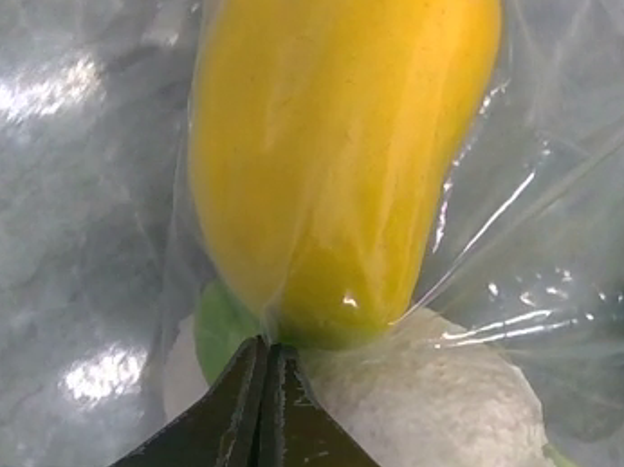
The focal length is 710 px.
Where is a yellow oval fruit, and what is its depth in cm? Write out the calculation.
Location: (348, 53)
Endpoints: (207, 38), (467, 131)
Span in pixels = sqrt((467 - 207)**2 + (131 - 38)**2) = 276 px
Actual span ~ 6.1 cm
Distance from the camera = focal length * actual span / span in pixels = 710 * 6.1 / 276 = 15.7 cm
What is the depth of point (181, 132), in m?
0.199
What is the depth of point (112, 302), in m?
0.208
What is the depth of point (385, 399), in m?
0.156
